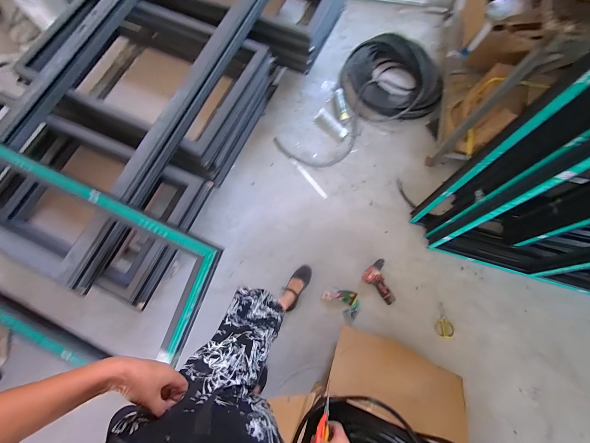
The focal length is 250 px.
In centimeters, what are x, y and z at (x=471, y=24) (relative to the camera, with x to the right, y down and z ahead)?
(107.6, -119.9, 153.8)

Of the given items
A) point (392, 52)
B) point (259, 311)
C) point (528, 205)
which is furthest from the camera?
point (392, 52)

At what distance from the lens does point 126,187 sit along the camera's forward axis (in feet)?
3.065

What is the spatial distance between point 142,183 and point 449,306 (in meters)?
1.580

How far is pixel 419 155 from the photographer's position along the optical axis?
1539 millimetres

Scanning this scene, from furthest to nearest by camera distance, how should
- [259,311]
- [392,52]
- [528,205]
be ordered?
[392,52], [528,205], [259,311]

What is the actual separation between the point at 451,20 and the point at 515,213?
1463 mm

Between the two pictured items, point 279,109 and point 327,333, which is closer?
point 327,333

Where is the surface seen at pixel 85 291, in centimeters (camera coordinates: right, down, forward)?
(-74.5, 24.8, 89.8)

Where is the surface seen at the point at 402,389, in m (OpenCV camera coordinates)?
(0.469, 0.735, 1.104)

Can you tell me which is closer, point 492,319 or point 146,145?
point 146,145

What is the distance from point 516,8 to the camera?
1.419 meters

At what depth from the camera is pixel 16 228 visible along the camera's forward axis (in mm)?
1154

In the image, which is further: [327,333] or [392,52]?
[392,52]

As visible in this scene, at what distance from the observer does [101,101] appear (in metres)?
1.458

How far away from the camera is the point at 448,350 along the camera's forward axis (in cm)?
131.6

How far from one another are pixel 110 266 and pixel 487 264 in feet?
6.157

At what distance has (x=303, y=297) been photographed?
1351 millimetres

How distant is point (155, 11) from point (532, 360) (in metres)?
2.771

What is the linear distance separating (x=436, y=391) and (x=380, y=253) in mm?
662

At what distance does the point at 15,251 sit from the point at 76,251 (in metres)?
0.499

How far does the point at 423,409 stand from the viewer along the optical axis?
1.072 metres

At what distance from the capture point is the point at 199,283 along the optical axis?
0.797 meters
